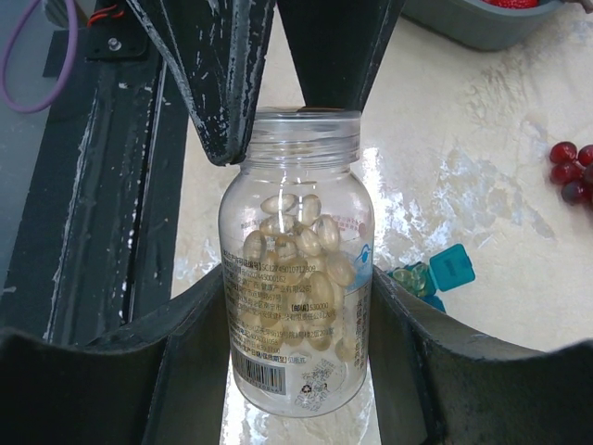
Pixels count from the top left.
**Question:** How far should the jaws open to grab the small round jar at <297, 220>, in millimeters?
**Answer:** 46 mm

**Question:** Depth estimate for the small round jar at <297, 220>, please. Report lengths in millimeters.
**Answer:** 99 mm

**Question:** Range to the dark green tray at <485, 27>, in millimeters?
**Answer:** 339 mm

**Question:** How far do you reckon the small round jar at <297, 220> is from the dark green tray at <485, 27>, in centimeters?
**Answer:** 35.0 cm

